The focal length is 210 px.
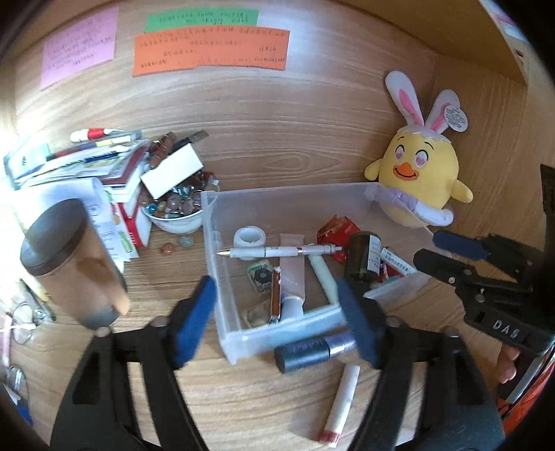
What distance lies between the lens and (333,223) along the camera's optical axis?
278 mm

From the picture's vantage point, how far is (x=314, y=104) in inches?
11.25

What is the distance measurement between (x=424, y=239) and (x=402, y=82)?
0.261m

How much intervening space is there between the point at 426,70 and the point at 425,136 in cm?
17.8

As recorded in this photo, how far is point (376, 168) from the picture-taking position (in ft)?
1.210

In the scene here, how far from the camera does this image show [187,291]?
0.211m

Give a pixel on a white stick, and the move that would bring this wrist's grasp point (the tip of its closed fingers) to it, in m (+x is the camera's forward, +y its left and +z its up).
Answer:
(342, 399), offset (-0.001, -0.055, -0.114)

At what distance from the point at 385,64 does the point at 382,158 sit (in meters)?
0.183

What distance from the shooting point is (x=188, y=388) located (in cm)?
13.3

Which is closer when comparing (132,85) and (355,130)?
(132,85)

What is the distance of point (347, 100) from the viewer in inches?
11.47

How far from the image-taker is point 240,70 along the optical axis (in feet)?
0.739

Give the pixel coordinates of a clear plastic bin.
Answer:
(222,326)

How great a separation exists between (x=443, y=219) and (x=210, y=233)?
321 mm

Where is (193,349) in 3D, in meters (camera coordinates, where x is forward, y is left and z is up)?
(0.071, 0.034, -0.051)

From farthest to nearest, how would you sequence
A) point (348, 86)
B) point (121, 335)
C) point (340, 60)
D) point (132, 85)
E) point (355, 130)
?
1. point (355, 130)
2. point (348, 86)
3. point (340, 60)
4. point (132, 85)
5. point (121, 335)

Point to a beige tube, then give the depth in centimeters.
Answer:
(291, 271), 22.2 centimeters

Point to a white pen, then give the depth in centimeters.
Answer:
[278,250], 23.1 centimeters

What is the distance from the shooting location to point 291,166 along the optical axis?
347mm

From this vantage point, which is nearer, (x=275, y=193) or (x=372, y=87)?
(x=275, y=193)

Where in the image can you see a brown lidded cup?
(69,264)

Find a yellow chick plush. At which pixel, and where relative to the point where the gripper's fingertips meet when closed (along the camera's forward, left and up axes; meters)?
(418,173), offset (0.140, -0.217, 0.113)

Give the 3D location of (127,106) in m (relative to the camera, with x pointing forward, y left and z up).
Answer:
(0.201, 0.203, 0.160)
